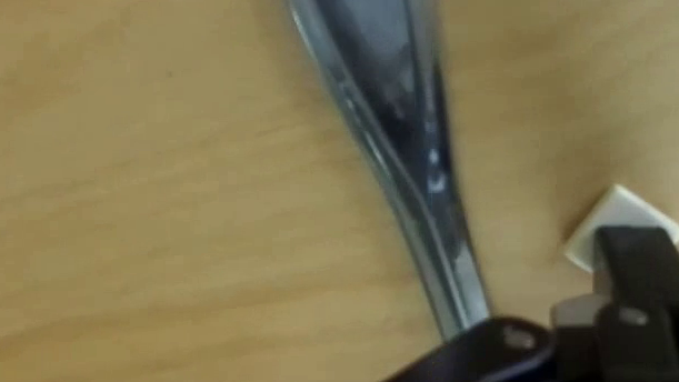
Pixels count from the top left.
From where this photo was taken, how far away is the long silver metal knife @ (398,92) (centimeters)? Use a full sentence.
The distance between the lens and the long silver metal knife @ (398,92) is 15.2 cm.
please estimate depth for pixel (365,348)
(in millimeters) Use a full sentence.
Along the camera's viewing axis, pixel (365,348) is 181 mm out.
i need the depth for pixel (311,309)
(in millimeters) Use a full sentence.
Pixel (311,309) is at a depth of 178 mm.
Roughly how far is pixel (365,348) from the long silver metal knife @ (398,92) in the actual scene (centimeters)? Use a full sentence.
The distance separating pixel (365,348) and the long silver metal knife @ (398,92) is roughly 6.0 cm.
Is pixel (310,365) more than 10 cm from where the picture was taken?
yep
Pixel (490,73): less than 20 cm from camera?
yep
